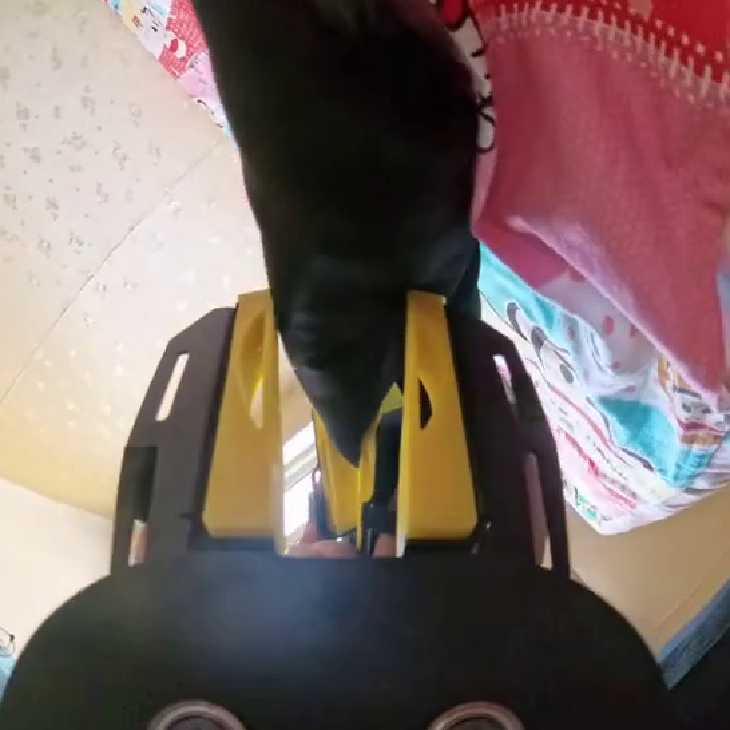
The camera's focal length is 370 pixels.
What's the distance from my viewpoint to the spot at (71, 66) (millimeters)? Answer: 636 mm
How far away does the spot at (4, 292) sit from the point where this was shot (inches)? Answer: 38.3 in
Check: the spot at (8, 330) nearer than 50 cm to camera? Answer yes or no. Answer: No
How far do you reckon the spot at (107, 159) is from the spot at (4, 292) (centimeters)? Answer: 67.1 cm
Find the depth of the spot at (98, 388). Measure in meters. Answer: 1.496 m
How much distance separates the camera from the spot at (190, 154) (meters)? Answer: 1.042 m
